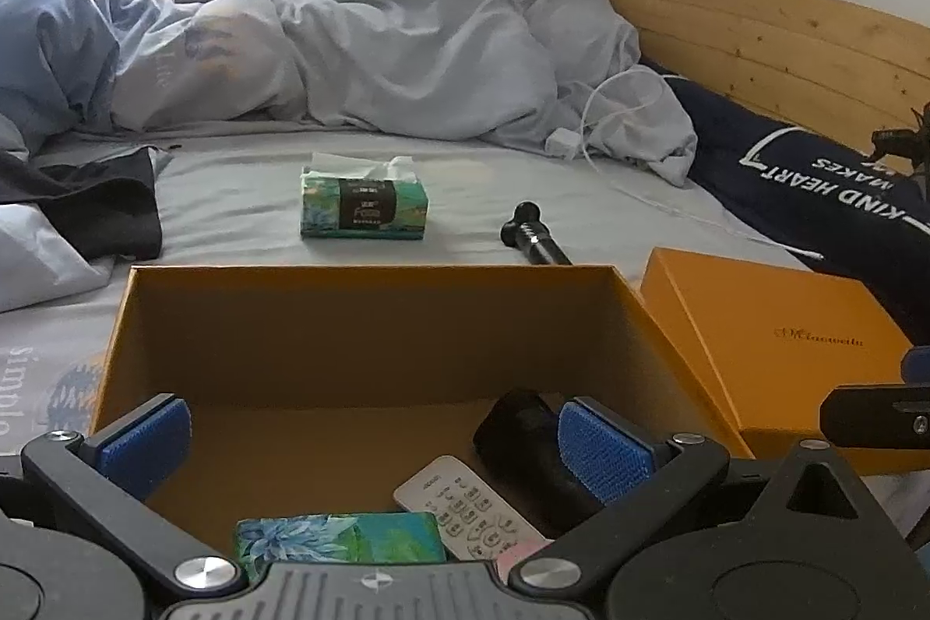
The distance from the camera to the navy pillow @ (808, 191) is 653 millimetres.
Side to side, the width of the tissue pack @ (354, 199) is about 123 millimetres.
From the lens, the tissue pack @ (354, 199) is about 570 millimetres away.
